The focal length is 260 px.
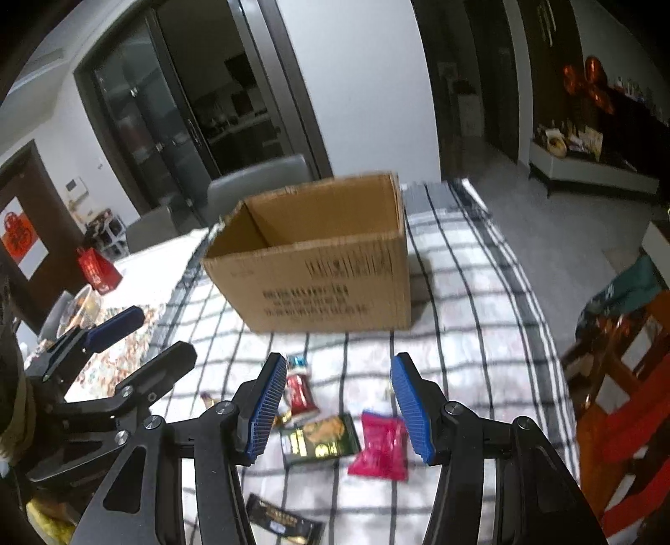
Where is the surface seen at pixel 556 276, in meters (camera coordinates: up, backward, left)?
(0.068, -1.060, -1.210)

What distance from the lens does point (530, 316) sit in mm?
275

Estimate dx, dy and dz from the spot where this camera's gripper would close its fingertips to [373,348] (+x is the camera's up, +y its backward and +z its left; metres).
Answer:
(-0.039, -0.188, -0.042)

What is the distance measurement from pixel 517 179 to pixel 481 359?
2.324 metres

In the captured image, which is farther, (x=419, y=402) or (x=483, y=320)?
(x=483, y=320)

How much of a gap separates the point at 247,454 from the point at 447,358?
0.268 m

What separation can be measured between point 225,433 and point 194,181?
1.890 meters

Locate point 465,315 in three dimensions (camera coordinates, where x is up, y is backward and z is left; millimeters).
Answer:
(-36, -310, -166)

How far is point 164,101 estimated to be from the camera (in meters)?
1.006

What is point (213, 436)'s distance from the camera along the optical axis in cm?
6.3

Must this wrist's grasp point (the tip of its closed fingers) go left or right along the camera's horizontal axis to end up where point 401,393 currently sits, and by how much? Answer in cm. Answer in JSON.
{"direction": "right", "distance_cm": 2.6}

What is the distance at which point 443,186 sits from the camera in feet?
1.750

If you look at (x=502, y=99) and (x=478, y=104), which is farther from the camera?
(x=478, y=104)

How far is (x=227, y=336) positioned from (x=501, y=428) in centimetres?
40.4

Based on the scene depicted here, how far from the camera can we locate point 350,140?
1.170m

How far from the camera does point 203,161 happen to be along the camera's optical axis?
135.5 centimetres

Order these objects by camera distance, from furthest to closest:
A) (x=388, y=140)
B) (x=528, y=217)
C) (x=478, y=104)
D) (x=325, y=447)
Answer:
1. (x=478, y=104)
2. (x=528, y=217)
3. (x=388, y=140)
4. (x=325, y=447)

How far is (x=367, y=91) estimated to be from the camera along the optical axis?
957 mm

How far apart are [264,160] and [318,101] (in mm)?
2376

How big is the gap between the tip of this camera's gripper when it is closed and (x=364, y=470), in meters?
0.155

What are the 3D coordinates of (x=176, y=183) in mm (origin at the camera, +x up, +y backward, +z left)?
(760, -1482, 1177)

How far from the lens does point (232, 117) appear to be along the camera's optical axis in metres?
2.914

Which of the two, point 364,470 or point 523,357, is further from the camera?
point 523,357

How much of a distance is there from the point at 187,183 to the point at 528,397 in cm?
201.9

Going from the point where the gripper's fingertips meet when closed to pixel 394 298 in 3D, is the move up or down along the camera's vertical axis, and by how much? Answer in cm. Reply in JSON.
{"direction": "up", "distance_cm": 2.6}

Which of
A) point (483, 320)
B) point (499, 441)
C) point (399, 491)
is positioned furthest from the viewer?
point (483, 320)

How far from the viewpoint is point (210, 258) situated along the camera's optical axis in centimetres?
28.9
